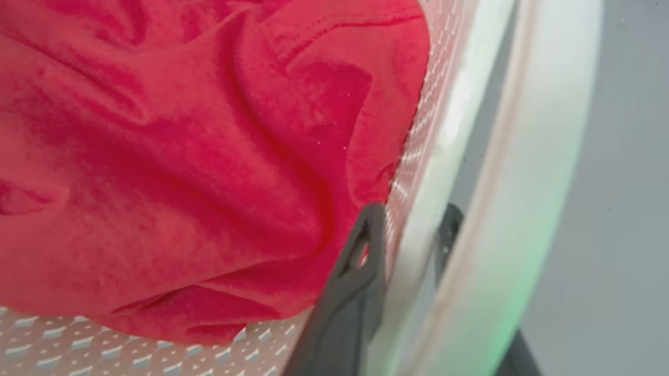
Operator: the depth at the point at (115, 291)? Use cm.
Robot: 18.0
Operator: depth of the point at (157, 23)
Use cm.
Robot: 19.9
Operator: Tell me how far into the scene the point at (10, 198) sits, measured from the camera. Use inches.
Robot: 7.2
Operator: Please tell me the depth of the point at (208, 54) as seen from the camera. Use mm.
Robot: 185
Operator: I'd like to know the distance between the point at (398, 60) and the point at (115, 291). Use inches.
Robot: 5.9
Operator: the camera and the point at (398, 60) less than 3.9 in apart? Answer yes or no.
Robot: No
